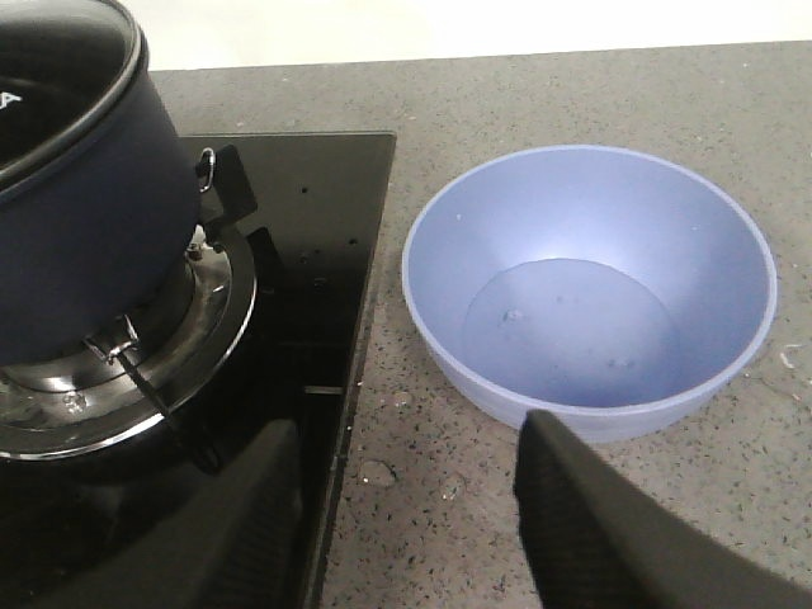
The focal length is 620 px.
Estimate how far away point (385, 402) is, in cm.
30.9
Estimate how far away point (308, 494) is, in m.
0.279
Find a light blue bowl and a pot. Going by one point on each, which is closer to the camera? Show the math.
Light blue bowl: pixel (590, 284), depth: about 32.7 cm
Pot: pixel (99, 193), depth: about 23.9 cm
Depths: 23.9 < 32.7
Closer: pot
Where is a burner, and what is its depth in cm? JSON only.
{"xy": [71, 405], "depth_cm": 31.2}
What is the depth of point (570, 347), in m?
0.308
